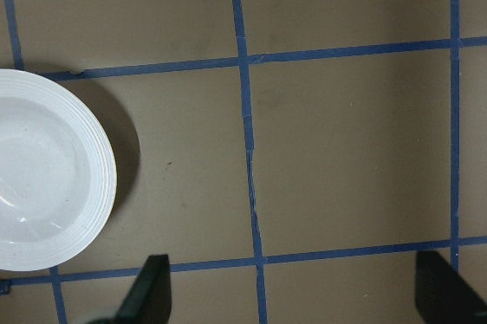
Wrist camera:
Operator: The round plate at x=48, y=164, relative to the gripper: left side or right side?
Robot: Left.
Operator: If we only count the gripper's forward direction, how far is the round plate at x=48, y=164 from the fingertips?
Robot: 294 mm.
